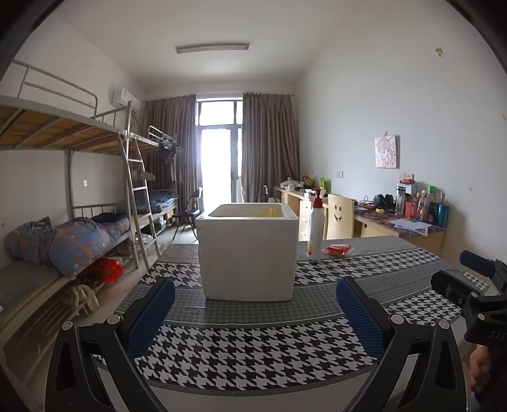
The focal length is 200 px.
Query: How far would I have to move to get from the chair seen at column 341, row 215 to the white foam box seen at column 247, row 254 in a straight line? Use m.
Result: About 1.177 m, straight-line.
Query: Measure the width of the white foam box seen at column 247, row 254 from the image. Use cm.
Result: 17.0 cm or so.
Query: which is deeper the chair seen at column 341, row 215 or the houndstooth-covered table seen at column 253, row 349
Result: The chair, it's more distant.
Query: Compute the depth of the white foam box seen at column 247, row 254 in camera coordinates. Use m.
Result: The white foam box seen at column 247, row 254 sits about 0.321 m away.
